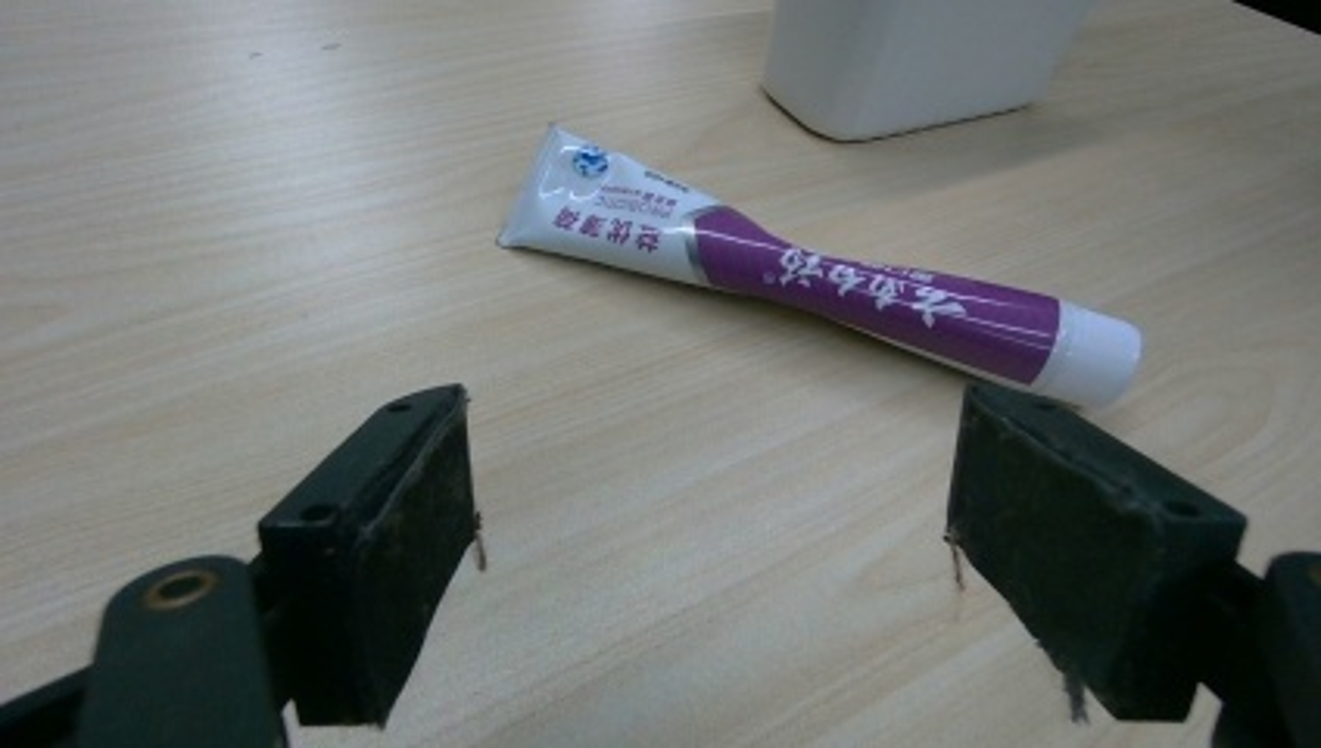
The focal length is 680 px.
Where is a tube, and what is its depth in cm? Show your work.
Position in the image: (811, 282)
Edge pixels: (523, 185), (1141, 358)
Span in the image = √((1141 - 523)² + (358 - 185)²) = 642 px
Actual span ≈ 19.2 cm
Depth = focal length × actual span / span in the image = 680 × 19.2 / 642 = 20.3 cm
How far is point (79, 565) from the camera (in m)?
0.144
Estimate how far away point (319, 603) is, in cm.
6.4
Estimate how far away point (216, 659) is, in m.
0.052
